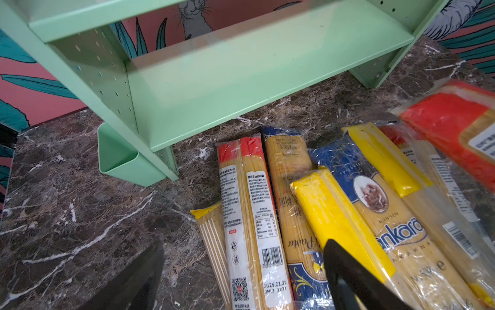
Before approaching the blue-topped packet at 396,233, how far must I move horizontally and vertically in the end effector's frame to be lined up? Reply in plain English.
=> It's 214 millimetres to the right and 115 millimetres down in the gripper's frame.
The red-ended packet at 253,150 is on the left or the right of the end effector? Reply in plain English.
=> I'm going with right.
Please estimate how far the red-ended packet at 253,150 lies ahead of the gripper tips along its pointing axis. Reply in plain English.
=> About 210 millimetres, forward only.
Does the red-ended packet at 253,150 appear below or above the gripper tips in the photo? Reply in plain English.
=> In the photo, the red-ended packet at 253,150 is above the gripper tips.
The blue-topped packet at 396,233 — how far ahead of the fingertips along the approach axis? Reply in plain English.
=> Roughly 101 millimetres ahead of the tips.
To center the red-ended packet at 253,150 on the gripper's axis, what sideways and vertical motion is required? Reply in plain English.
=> The alignment correction needed for the red-ended packet at 253,150 in the end effector's frame is 22 millimetres to the right and 49 millimetres down.
